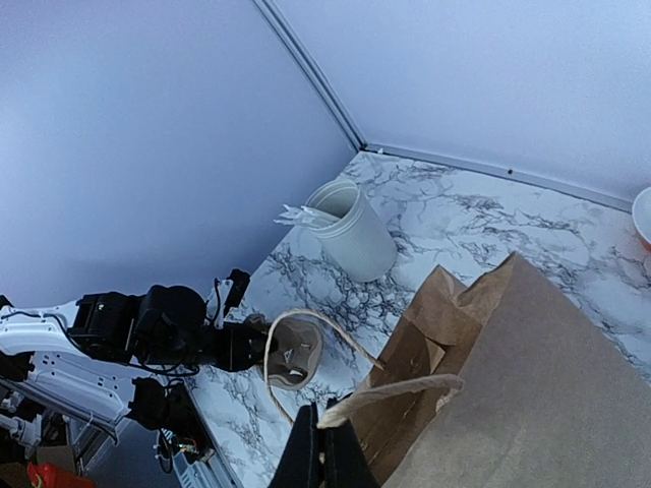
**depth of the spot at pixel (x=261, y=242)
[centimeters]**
85.5 cm

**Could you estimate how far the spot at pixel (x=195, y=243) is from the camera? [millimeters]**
755 mm

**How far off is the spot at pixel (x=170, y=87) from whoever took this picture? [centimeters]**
63.0 cm

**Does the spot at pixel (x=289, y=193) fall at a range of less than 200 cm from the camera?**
Yep

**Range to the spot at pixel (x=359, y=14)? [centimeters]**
55.0 cm

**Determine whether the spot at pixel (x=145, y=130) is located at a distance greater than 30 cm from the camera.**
Yep

